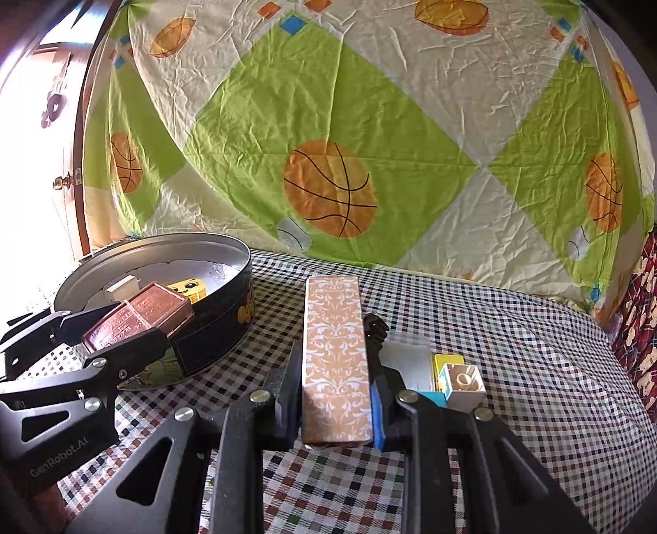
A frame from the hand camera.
Q1. Please give distance of pixel (483, 235) from pixel (504, 316).
A. 14.1cm
B. 4.2cm
C. 7.7cm
A1. A

Q2. Is pixel (483, 235) less than 60cm away from where the picture was taken?
A. Yes
B. No
A2. A

Q3. What's the camera's distance to pixel (213, 357)?
A. 20.8cm
B. 45.5cm
A3. A

Q4. Looking at this photo, what's the depth of pixel (504, 316)?
A. 31.9cm
B. 17.5cm
A4. A

Q5. which of pixel (307, 261) and pixel (150, 316) does the camera see from farther away
A. pixel (307, 261)
B. pixel (150, 316)
A5. A

